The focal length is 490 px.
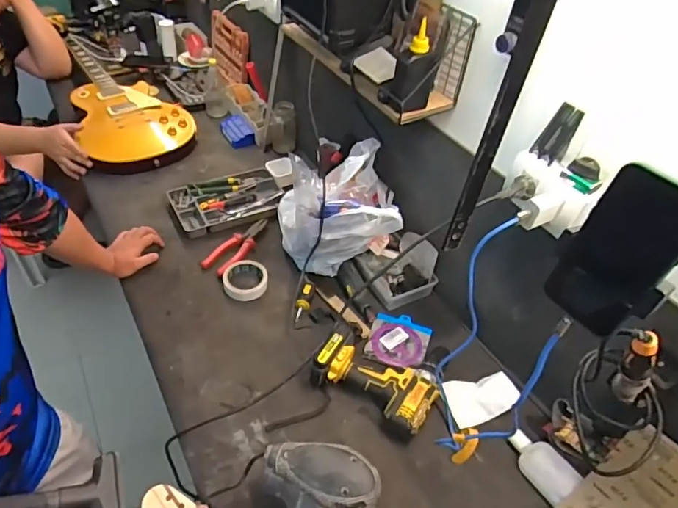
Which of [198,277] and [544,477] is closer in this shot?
[544,477]

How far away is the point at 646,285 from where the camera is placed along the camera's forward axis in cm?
42.5

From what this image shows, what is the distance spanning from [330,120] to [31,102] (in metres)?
1.26

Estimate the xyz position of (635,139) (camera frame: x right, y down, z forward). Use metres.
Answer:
(0.367, -0.142, 0.649)

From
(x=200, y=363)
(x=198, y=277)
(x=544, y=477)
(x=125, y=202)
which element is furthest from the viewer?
(x=125, y=202)

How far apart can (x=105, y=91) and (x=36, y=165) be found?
1.159ft

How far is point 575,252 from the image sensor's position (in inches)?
18.38

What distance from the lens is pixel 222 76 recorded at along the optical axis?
1671mm

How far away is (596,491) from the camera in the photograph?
74.8 cm

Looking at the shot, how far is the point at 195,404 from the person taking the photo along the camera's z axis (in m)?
0.83

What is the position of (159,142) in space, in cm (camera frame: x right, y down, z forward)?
(-50.3, -31.3, 133.6)

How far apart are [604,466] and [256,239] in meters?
0.78

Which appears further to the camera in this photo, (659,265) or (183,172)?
(183,172)

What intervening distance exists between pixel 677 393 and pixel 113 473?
2.545 feet

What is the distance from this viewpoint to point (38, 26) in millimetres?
1548

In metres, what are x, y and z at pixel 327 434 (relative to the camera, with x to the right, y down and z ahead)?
(-0.021, 0.306, 0.834)

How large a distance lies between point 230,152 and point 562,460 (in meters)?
1.11

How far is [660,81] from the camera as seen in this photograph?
2.071 ft

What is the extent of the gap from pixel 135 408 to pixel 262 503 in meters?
0.99

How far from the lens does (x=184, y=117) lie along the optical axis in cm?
143.1

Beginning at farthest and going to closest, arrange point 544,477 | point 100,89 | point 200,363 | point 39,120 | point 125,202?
point 39,120 → point 100,89 → point 125,202 → point 200,363 → point 544,477

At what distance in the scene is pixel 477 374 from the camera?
0.96 m

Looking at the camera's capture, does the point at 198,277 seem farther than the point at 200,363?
Yes
